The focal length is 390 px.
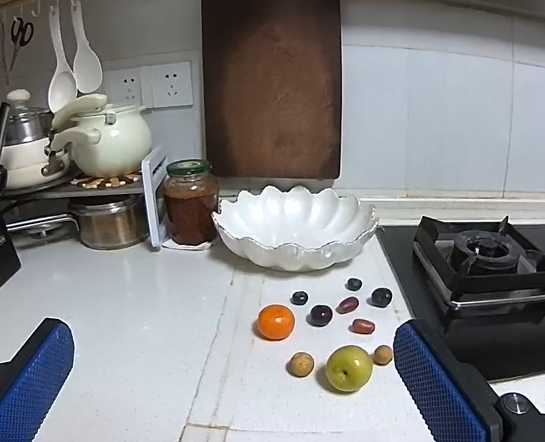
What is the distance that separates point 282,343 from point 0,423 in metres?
0.407

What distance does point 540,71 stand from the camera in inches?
26.80

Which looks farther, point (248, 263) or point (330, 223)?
point (330, 223)

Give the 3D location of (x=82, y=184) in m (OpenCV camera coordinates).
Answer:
(-0.340, -0.066, 0.638)

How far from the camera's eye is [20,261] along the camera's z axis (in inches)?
24.50

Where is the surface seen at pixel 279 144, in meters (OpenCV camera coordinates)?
(0.014, -0.148, 0.750)

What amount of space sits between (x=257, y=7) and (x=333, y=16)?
145 millimetres

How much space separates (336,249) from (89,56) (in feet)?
1.843

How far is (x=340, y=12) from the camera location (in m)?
0.672

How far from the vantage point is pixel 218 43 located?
68.2 centimetres

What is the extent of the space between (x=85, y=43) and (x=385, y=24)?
581mm

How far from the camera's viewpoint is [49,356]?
0.091 m

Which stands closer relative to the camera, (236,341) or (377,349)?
(377,349)

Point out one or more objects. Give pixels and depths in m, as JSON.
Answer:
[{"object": "white stone counter", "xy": [124, 325], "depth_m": 0.476}]

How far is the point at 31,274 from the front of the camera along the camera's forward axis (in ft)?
1.915

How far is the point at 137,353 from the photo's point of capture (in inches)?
16.67

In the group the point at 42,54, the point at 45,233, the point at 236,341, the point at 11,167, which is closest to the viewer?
the point at 236,341

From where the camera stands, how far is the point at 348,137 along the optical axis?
0.768 m
